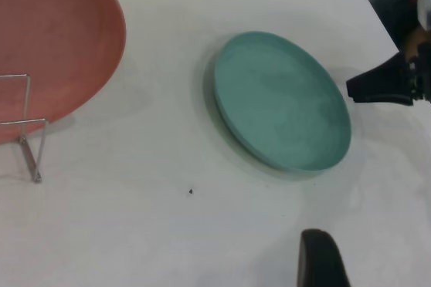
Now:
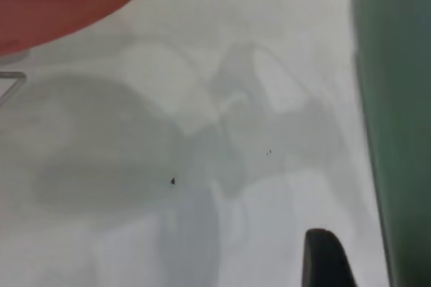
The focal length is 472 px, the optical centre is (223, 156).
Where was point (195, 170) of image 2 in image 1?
[212, 184]
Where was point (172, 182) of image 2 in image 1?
[193, 193]
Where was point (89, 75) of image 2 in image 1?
[123, 129]
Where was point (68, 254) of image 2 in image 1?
[118, 244]
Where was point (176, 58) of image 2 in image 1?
[188, 108]
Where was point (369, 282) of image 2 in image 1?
[407, 268]
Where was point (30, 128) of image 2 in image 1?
[85, 167]
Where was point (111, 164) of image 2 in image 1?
[144, 185]
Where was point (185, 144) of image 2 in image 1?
[201, 166]
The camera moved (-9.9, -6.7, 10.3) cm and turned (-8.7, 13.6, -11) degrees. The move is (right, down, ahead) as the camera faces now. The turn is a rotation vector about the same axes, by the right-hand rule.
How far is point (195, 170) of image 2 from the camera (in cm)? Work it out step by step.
In image 1: (212, 184)
Lens distortion: small
Without the rotation = (212, 184) rotated by (8.7, -13.6, 11) degrees = (99, 98)
Shift in x = 99 - 195 = -96 px
Pixels from centre = 99 - 223 = -124 px
Depth = (focal length × move right - pixels from centre × move ahead) / shift = (472 × (-9.9) - (-124) × 10.3) / (-96) = (-4672.8 - (-1277.2)) / (-96) = -3395.6 / (-96) = 35.4 cm
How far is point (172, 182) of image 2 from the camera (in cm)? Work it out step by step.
In image 1: (193, 193)
Lens distortion: small
Without the rotation = (193, 193) rotated by (8.7, -13.6, 11) degrees = (77, 103)
Shift in x = 77 - 172 = -95 px
Pixels from centre = 77 - 223 = -146 px
Depth = (focal length × move right - pixels from centre × move ahead) / shift = (472 × (-9.9) - (-146) × 10.3) / (-95) = (-4672.8 - (-1503.8)) / (-95) = -3169 / (-95) = 33.4 cm
